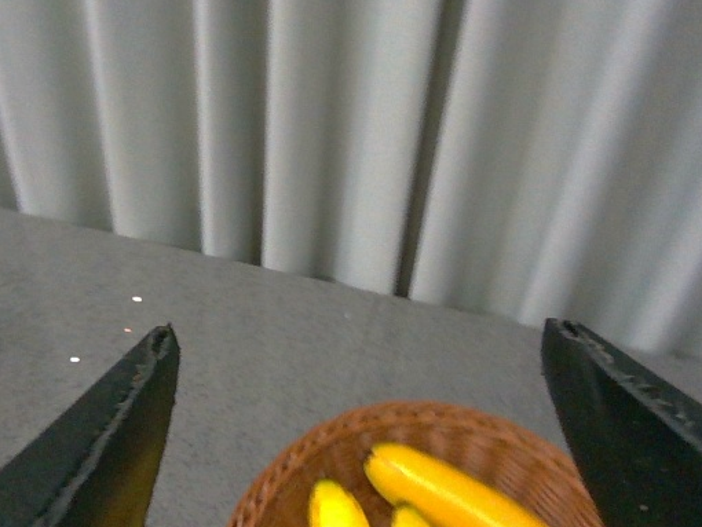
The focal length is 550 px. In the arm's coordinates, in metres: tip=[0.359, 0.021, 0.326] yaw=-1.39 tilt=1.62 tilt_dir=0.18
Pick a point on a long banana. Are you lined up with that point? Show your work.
Long banana: pixel (409, 515)
Where the gripper would land, going straight down: below the image
Error right in the image ≈ 0.073 m
Error up in the image ≈ 0.137 m
Image right, in the arm's axes = (cos(yaw), sin(yaw)) = (cos(-1.39), sin(-1.39)) = (0.180, -0.984)
Image up, in the arm's axes = (-sin(yaw), cos(yaw)) = (0.984, 0.180)
Move = error right · image right + error up · image up = 0.073 · (0.180, -0.984) + 0.137 · (0.984, 0.180) = (0.148, -0.047) m
Goal = tip + move = (0.359, 0.021) + (0.148, -0.047) = (0.507, -0.026) m
Length of the move = √(0.148² + (-0.047)²) = 0.155 m
Lined up (within 0.02 m)? 0.155 ≥ 0.02, so no
